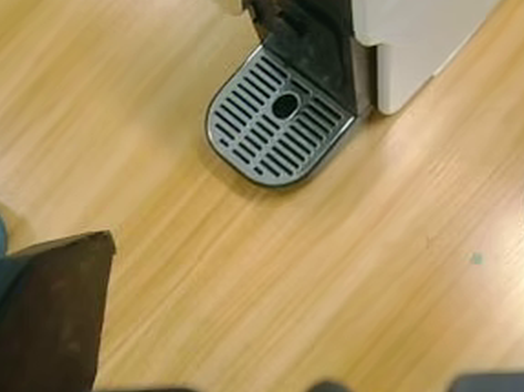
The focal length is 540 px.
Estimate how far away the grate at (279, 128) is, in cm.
36.4
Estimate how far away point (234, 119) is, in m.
0.35
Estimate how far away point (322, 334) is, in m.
0.35
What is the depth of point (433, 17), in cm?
29.4
